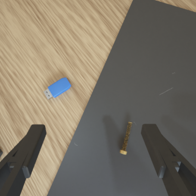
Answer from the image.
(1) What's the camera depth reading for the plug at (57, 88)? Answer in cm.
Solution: Around 23.2 cm
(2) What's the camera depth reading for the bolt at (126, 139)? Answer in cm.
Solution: Around 21.4 cm
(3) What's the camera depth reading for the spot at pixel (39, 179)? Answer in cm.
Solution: Around 21.7 cm
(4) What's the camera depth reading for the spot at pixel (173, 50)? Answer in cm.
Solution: Around 24.0 cm
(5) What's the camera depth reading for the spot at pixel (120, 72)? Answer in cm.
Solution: Around 23.8 cm
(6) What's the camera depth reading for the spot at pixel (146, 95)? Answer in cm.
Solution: Around 23.0 cm
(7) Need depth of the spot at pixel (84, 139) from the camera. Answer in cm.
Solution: Around 22.3 cm
